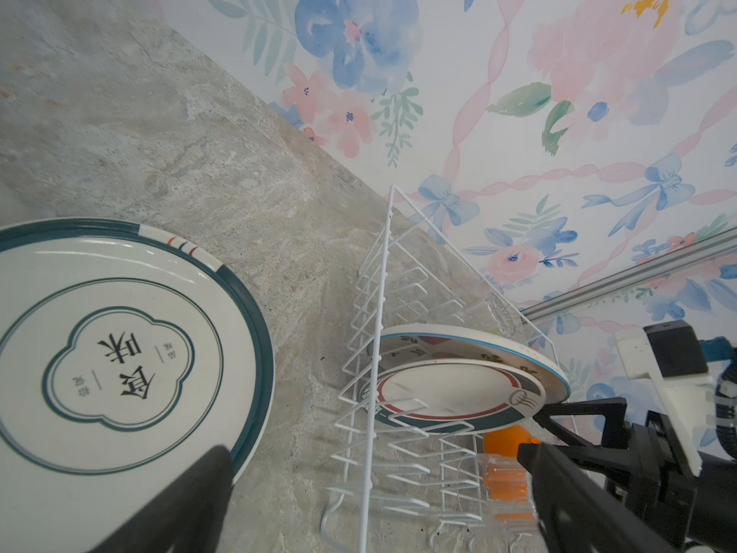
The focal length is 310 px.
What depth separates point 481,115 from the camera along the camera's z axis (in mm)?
470

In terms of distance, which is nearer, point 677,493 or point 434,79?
point 677,493

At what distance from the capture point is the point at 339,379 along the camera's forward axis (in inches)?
13.36

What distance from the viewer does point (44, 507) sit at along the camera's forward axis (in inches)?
6.54

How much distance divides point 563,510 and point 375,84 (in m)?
0.477

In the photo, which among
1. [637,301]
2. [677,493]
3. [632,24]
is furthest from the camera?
[637,301]

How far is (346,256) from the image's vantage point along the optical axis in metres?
0.431

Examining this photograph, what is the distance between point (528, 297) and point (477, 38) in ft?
2.176

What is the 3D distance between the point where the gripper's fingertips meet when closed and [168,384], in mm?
196

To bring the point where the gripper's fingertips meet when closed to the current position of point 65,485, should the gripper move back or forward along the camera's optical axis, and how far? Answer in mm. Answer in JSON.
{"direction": "forward", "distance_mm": 81}

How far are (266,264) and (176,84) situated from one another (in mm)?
206

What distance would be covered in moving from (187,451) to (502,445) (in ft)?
1.283

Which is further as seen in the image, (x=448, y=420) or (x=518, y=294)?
(x=518, y=294)

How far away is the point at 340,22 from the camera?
0.386 metres

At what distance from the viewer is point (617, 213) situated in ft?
2.032

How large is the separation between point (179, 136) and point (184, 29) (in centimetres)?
15.9

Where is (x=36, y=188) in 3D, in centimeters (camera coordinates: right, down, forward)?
(-23.0, -5.7, 22.8)

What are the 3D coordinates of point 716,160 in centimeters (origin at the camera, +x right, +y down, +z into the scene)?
(61.5, -19.2, 52.0)

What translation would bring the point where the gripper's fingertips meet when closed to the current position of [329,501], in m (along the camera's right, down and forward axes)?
(-0.039, 0.139, 0.186)

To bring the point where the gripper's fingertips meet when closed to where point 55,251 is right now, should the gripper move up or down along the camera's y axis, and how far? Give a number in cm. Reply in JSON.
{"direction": "up", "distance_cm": 6.8}

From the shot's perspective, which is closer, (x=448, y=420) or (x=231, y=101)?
(x=448, y=420)

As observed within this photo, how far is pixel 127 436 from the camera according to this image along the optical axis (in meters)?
0.199

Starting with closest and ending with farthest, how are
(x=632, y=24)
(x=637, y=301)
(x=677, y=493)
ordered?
(x=677, y=493)
(x=632, y=24)
(x=637, y=301)

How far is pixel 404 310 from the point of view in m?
0.477

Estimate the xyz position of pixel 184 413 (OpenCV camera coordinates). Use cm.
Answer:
(-12.9, 9.1, 22.3)

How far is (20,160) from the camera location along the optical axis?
0.748 feet

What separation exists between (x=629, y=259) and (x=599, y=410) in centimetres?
64.6
